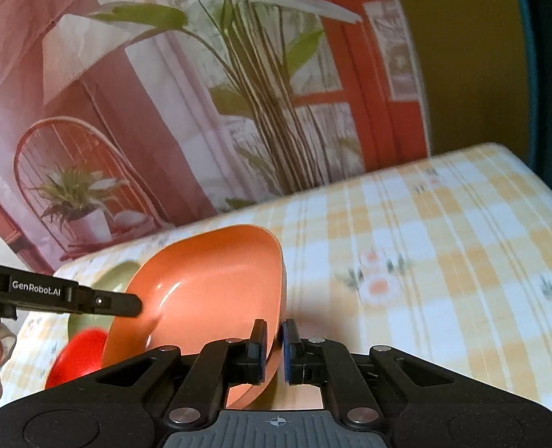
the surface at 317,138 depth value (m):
0.435
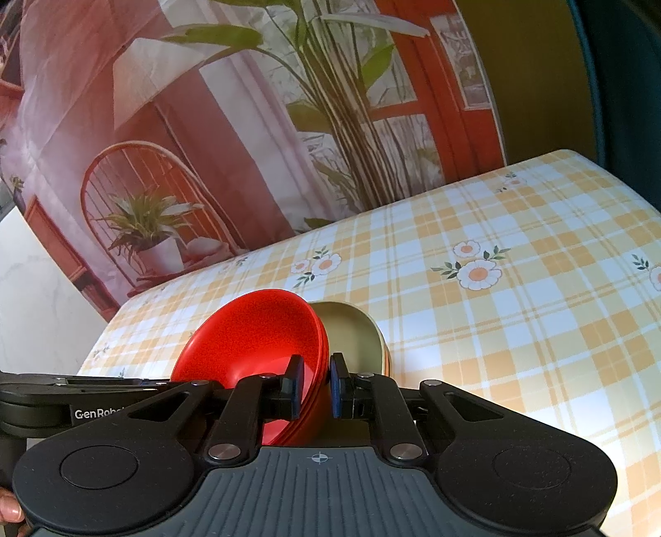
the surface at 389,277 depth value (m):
0.289
